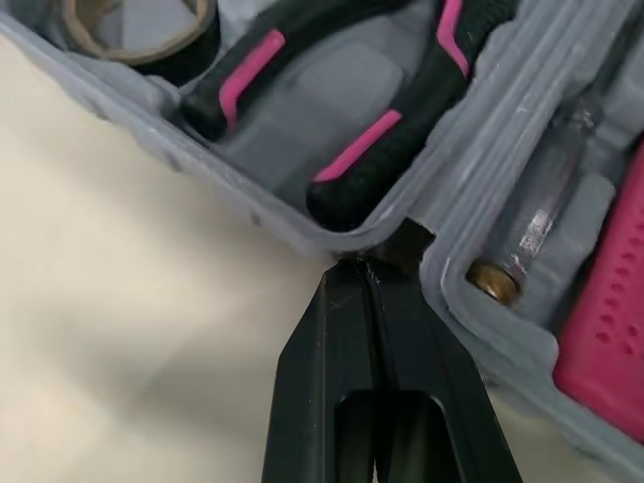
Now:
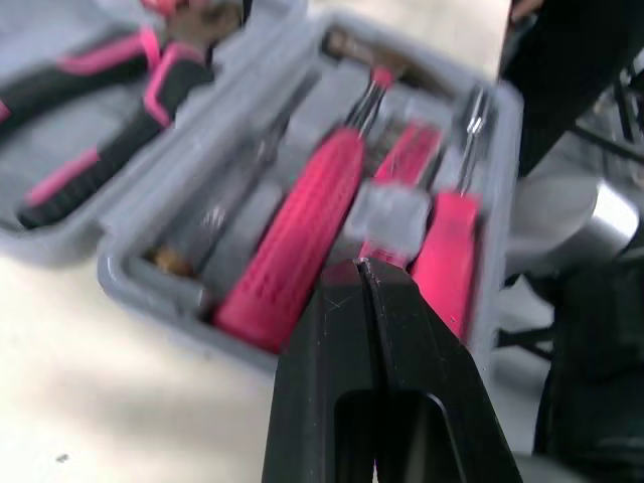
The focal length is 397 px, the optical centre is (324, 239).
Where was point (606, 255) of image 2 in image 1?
out of view
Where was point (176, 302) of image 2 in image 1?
moved
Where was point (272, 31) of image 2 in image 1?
out of view
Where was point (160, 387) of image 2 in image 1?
out of view
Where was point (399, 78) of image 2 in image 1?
out of view
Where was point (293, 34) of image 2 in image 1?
out of view
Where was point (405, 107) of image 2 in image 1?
out of view
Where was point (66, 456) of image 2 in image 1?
out of view
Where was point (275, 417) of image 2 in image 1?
on the gripper
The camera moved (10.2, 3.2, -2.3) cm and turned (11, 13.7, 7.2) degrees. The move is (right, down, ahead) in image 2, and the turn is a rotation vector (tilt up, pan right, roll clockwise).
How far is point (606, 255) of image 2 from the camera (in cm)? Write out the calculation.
Match in image 1: out of view, so can't triangulate
Depth ≈ 28.9 cm
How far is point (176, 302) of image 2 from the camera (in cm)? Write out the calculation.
Match in image 1: it moved, so can't triangulate
Depth ≈ 10.8 cm
